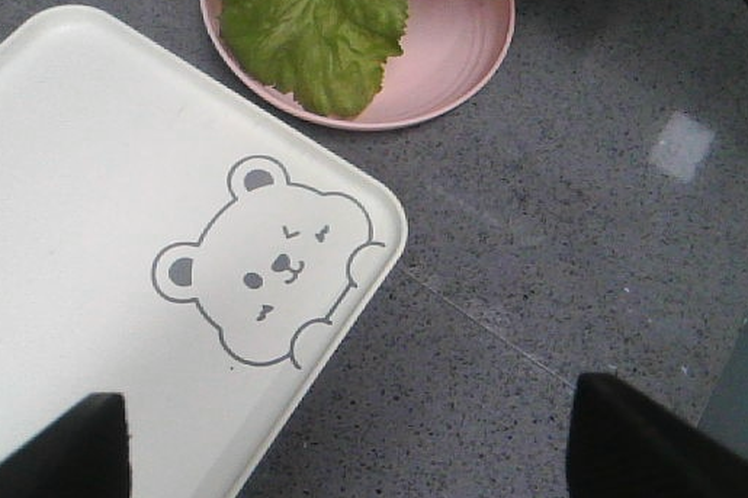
When adding a border on one side to centre the tray near <115, 228>, which side is left without a border, right or left?
[A] right [B] left
Answer:
[A] right
To tow the tray near <115, 228> toward the nearer side edge of the picture, do you pull it right?
[A] no [B] yes
Answer:
[A] no
